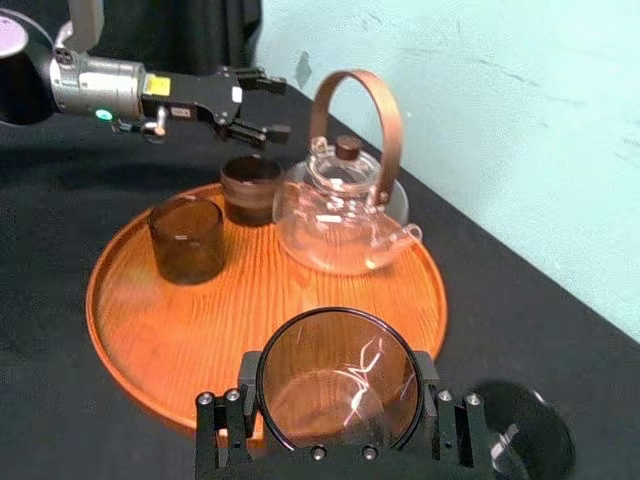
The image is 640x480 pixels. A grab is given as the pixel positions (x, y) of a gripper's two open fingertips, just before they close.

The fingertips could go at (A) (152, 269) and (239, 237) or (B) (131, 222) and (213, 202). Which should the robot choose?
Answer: A

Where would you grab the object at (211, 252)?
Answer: [[140, 246], [234, 235]]

